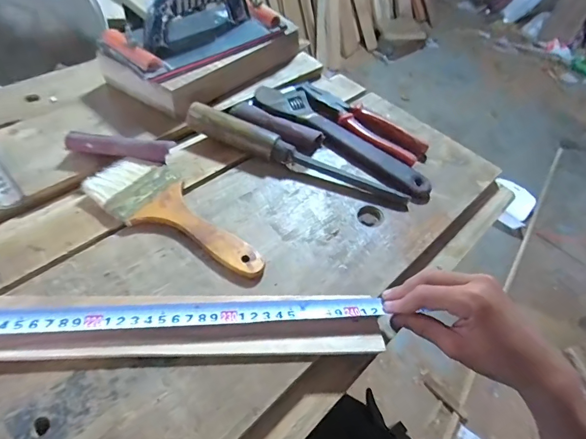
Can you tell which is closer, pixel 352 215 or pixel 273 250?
pixel 273 250

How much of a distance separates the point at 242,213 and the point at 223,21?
0.294 meters

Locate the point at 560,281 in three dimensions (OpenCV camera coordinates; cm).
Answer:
(98.2, 22.8, 137.9)

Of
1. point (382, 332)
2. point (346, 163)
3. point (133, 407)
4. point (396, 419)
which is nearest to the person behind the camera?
point (133, 407)

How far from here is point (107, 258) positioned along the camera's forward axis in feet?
1.069

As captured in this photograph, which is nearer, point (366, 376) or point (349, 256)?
point (349, 256)

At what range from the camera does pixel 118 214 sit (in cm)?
34.0

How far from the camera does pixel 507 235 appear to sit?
1509 mm

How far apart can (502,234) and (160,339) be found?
5.116 feet

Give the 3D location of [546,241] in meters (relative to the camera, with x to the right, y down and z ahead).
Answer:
(1.008, 0.087, 1.496)

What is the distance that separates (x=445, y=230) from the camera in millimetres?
395

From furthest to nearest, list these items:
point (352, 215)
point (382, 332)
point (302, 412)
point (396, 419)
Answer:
point (396, 419) → point (352, 215) → point (382, 332) → point (302, 412)

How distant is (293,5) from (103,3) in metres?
1.472

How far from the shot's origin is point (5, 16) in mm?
604

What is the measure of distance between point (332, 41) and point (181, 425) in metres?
2.184

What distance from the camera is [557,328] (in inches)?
46.13

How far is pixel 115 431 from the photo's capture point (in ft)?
0.808

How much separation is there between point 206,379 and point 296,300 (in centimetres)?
9.1

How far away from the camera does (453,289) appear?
0.271 m

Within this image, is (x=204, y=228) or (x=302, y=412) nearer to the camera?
(x=302, y=412)

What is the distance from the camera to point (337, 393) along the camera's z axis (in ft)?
0.962

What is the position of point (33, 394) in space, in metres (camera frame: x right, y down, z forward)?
(-0.176, 0.119, 0.255)

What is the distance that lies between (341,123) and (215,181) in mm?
174
